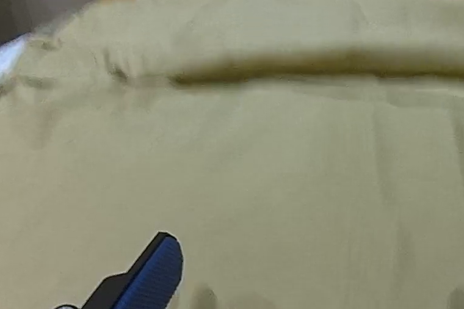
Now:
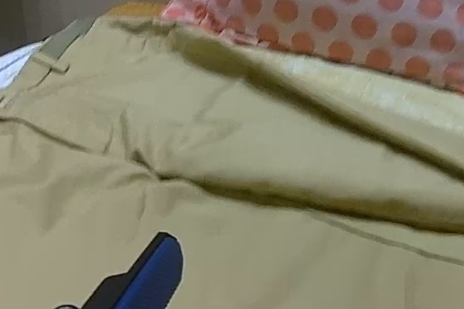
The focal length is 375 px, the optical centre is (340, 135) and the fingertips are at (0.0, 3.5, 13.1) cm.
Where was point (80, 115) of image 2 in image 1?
[70, 60]
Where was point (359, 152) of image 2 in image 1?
[328, 20]
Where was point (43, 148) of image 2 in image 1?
[38, 90]
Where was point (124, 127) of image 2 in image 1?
[107, 56]
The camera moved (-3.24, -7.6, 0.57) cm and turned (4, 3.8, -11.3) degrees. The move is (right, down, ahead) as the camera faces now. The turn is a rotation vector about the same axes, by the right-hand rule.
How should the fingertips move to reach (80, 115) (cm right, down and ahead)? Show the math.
Match in image 1: (70, 60)
Lens distortion: too large to triangulate
Estimated depth ≈ 23.9 cm
Right of the camera ≈ -20.1 cm
Down from the camera ≈ -1.6 cm
Offset = (right, down, depth) - fingertips = (-20.1, -1.6, 23.9) - (0.0, 3.5, 13.1) = (-20.1, -5.1, 10.8) cm
Would the fingertips close on that exact spot? no
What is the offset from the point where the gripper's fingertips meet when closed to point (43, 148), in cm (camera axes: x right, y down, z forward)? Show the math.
Match in image 1: (38, 90)
Lens distortion: too large to triangulate
Estimated depth ≈ 20.2 cm
Right of the camera ≈ -20.9 cm
Down from the camera ≈ 0.9 cm
Offset = (right, down, depth) - fingertips = (-20.9, 0.9, 20.2) - (0.0, 3.5, 13.1) = (-20.9, -2.6, 7.1) cm
Would the fingertips close on that exact spot? no
